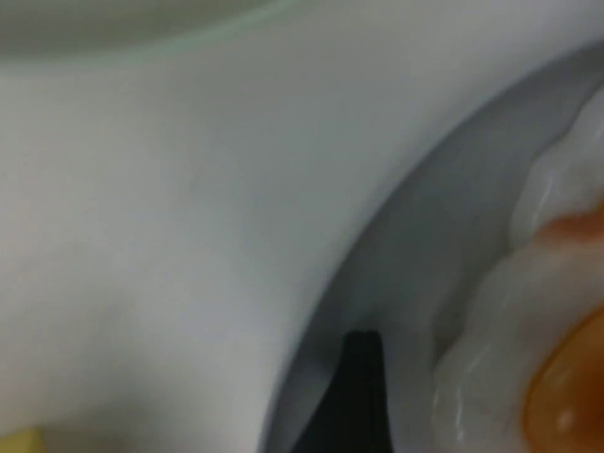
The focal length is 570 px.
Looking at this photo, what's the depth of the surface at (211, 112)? 114 millimeters
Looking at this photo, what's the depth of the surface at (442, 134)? 121 millimeters
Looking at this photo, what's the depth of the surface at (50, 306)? 109 millimeters
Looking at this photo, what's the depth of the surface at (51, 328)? 110 millimeters
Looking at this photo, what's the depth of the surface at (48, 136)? 105 millimeters
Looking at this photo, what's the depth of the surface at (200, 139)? 114 millimeters
